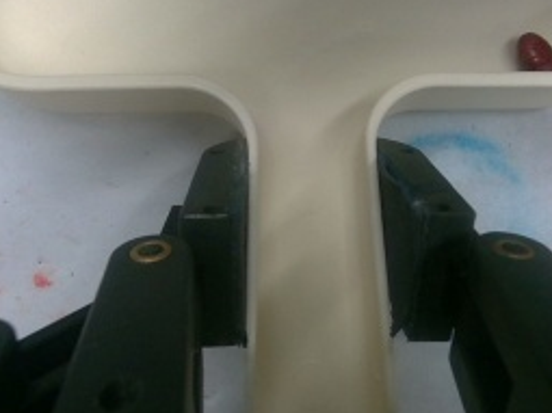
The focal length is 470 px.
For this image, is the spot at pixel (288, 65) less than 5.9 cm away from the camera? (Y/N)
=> N.
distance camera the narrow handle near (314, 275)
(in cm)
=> 9.8
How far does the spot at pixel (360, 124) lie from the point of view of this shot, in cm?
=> 10.6
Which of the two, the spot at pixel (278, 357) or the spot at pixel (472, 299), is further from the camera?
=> spot at pixel (278, 357)
